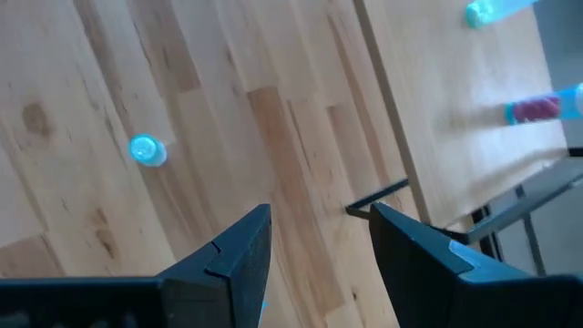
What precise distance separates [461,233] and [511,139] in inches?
5.14

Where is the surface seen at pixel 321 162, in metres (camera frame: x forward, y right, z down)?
(0.375, 0.031, -0.003)

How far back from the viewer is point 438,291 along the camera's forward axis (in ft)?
0.214

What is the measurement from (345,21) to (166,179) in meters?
0.300

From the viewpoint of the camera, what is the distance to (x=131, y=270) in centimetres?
29.7

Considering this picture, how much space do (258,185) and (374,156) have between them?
0.166m

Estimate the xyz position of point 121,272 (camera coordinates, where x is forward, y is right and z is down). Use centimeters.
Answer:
(29.3, -17.6, 10.9)

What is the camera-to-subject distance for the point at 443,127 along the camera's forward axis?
0.249 meters

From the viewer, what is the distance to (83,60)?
0.286 meters

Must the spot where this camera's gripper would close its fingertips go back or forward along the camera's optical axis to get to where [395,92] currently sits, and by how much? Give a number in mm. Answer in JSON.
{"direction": "forward", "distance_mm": 124}

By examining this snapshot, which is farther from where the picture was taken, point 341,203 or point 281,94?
point 341,203

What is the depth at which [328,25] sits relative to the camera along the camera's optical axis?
1.255ft

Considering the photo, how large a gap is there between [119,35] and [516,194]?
16.61 inches

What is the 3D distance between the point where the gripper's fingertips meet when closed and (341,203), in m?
0.280

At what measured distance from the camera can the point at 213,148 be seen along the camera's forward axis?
32.8 cm

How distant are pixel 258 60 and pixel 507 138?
10.79 inches

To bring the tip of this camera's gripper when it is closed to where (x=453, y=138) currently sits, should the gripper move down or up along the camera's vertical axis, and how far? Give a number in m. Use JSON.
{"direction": "up", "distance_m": 0.041}

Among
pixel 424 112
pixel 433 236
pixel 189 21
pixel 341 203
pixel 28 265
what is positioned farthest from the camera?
pixel 341 203

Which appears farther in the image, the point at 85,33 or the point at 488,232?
the point at 85,33

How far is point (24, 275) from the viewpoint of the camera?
0.872 feet

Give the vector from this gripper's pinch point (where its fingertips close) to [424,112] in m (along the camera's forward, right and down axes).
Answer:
(0.134, 0.095, -0.062)

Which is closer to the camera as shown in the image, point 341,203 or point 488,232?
point 488,232

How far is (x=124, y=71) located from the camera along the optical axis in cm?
29.9

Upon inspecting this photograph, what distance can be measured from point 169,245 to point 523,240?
0.550 metres

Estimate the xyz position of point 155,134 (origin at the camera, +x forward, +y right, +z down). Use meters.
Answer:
(0.308, -0.148, -0.032)

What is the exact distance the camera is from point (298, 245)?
0.361 m

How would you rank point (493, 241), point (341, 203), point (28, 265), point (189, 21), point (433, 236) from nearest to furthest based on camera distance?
point (433, 236), point (28, 265), point (189, 21), point (341, 203), point (493, 241)
